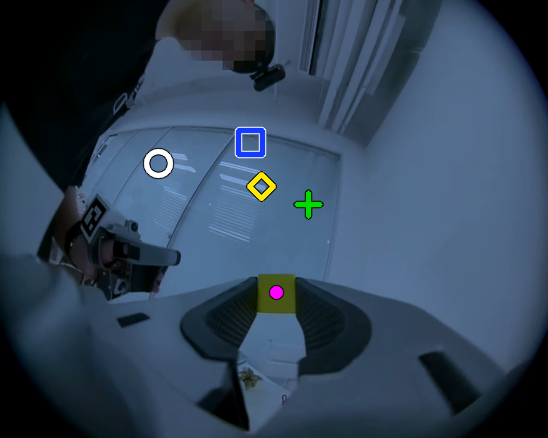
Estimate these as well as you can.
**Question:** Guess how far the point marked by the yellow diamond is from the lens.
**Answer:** 99.5 cm

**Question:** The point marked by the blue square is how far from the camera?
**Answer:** 119.8 cm

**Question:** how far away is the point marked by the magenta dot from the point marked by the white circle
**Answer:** 174.3 cm

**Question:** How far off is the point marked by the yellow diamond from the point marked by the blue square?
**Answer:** 57.3 cm

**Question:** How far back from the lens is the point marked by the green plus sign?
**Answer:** 93.9 cm

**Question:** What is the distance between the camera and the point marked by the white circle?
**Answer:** 108.1 cm

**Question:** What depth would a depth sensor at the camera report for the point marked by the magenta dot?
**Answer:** 10.0 cm

